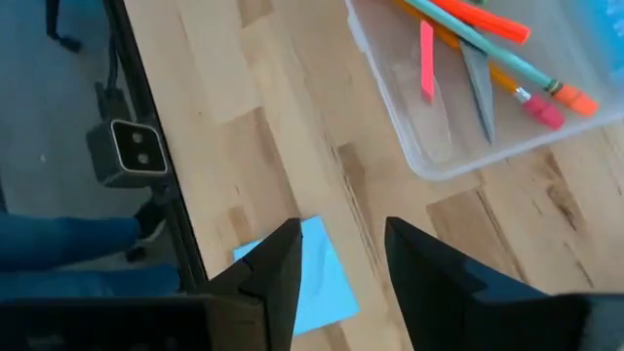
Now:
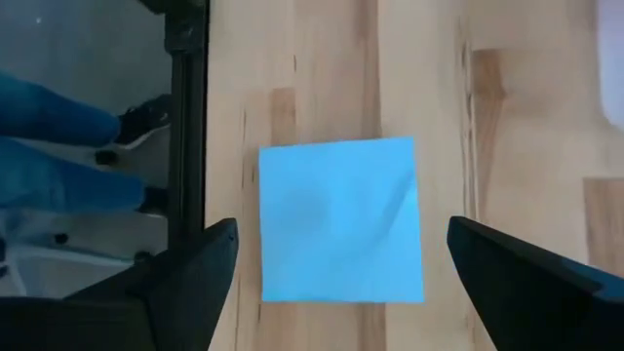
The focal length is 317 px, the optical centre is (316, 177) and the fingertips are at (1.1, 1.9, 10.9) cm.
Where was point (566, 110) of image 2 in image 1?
[401, 168]
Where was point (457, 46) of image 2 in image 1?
[328, 148]
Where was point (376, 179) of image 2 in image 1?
[307, 247]
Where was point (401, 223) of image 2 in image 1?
[329, 269]
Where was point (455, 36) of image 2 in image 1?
[325, 143]
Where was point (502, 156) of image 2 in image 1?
[375, 207]
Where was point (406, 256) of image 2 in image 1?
[339, 288]
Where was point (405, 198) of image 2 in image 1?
[326, 253]
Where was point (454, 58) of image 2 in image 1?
[328, 156]
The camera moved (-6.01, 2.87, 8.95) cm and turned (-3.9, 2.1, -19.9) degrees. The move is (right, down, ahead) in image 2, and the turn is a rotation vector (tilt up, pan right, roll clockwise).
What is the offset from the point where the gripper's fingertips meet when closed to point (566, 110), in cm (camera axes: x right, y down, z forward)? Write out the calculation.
Same point in image 1: (401, 168)
Lens distortion: small
With the camera's turn undone = (401, 168) rotated by (3.9, -2.1, 19.9) degrees = (391, 174)
Disparity in x = 391 - 566 = -175 px
Pixels from centre = 391 - 316 = 75 px
Depth = (focal length * move right - pixels from centre * move ahead) / disparity = (317 * (-6.01) - 75 * 8.95) / (-175) = (-1905.17 - 671.25) / (-175) = -2576.42 / (-175) = 14.7 cm
Right of the camera: about 11.8 cm
Down from the camera: about -3.1 cm
Offset = (right, down, depth) - fingertips = (11.8, -3.1, 14.7) - (1.1, 1.9, 10.9) = (10.7, -5.0, 3.8) cm
Would closing now pinch that exact spot? no
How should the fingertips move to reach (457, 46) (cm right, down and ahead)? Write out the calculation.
Same point in image 1: (328, 148)
Lens distortion: small
With the camera's turn undone = (328, 148) rotated by (3.9, -2.1, 19.9) degrees = (330, 130)
Disparity in x = 330 - 457 = -127 px
Pixels from centre = 330 - 316 = 14 px
Depth = (focal length * move right - pixels from centre * move ahead) / disparity = (317 * (-6.01) - 14 * 8.95) / (-127) = (-1905.17 - 125.3) / (-127) = -2030.47 / (-127) = 16.0 cm
Right of the camera = (x - centre x) * depth / focal length = (457 - 316) * 16.0 / 317 = 7.1 cm
Down from the camera = (y - centre y) * depth / focal length = (46 - 177) * 16.0 / 317 = -6.6 cm
Offset = (right, down, depth) - fingertips = (7.1, -6.6, 16.0) - (1.1, 1.9, 10.9) = (6.0, -8.5, 5.1) cm
Would closing now pinch that exact spot? no
